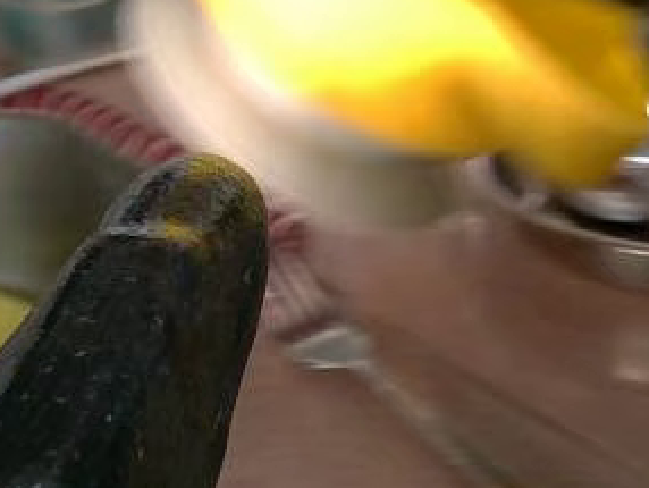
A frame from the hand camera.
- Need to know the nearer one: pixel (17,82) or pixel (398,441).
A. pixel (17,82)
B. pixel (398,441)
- B
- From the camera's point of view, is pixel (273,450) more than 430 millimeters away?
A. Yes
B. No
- B
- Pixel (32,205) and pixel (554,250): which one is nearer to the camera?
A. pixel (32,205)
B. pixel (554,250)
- B
